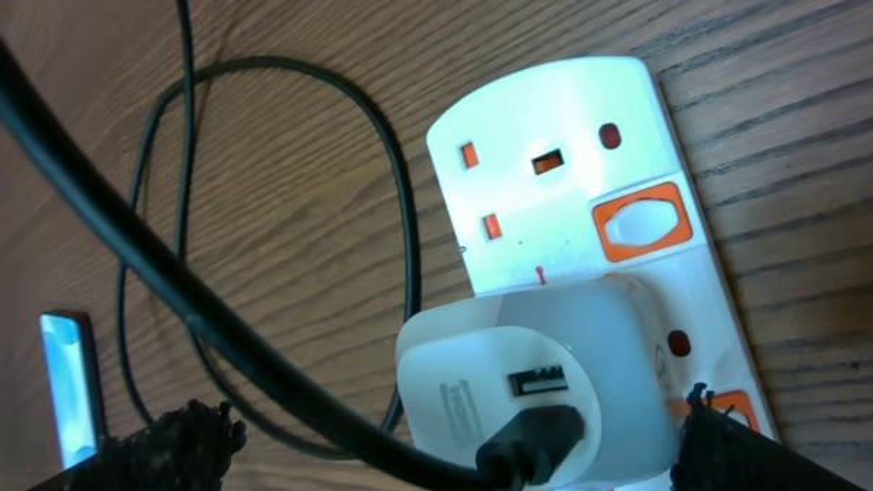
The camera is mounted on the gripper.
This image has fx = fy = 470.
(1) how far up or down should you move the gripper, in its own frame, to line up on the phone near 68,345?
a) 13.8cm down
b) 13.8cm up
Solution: a
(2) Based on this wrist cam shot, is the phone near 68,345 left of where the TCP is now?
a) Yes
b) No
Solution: a
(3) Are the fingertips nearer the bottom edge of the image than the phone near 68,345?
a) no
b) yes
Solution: b
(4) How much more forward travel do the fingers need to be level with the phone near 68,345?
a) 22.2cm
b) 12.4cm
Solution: a
